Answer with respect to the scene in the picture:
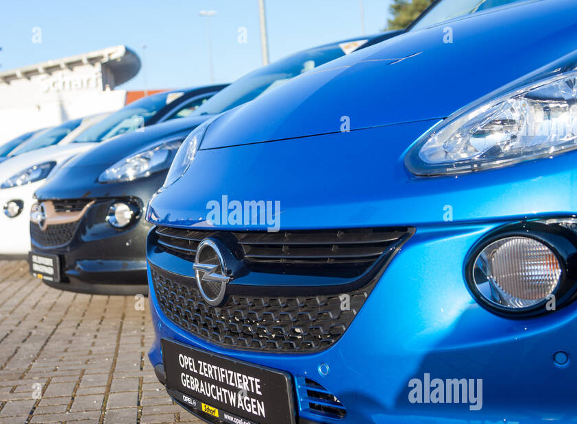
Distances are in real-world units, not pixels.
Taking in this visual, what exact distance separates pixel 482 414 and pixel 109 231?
123 inches

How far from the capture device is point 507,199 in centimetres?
155

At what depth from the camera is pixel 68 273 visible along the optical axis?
4437 millimetres

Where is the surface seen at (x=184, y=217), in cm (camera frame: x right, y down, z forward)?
(-32, 2, 218)

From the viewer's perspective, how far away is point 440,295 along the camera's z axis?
1.55m

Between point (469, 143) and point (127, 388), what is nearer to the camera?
point (469, 143)

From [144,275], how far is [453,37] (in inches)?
98.5

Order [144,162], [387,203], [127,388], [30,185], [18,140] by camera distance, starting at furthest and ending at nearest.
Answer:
1. [18,140]
2. [30,185]
3. [144,162]
4. [127,388]
5. [387,203]

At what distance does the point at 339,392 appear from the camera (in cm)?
169

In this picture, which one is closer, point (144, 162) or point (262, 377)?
point (262, 377)

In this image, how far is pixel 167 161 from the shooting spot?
174 inches

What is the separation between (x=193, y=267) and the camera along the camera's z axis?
83.2 inches

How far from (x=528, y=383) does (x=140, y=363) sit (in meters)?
2.70

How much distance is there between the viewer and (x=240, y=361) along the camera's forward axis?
1919 millimetres

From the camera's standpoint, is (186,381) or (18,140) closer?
(186,381)

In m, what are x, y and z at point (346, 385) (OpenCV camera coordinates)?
(0.13, 0.40, 1.68)

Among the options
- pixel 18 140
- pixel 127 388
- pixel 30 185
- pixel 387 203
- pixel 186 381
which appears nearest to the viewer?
pixel 387 203

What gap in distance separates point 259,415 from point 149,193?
98.9 inches

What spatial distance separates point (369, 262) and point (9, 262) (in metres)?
7.84

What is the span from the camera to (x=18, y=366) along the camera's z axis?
3.89 metres

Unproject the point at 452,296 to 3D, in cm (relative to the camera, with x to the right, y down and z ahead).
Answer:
(35, 18, 155)

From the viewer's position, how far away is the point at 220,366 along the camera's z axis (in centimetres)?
201

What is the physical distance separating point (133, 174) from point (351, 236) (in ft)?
9.43
